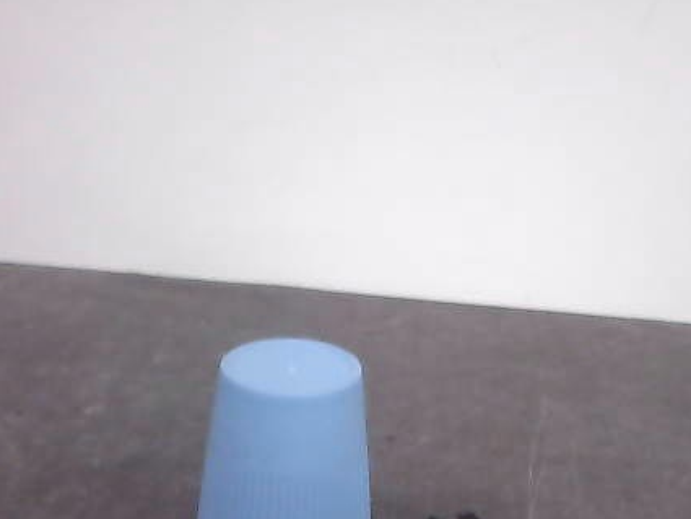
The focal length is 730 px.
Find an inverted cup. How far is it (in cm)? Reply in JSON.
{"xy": [285, 490], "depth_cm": 28.9}
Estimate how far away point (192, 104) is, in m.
0.66
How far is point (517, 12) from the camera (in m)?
0.65
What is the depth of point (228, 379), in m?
0.29
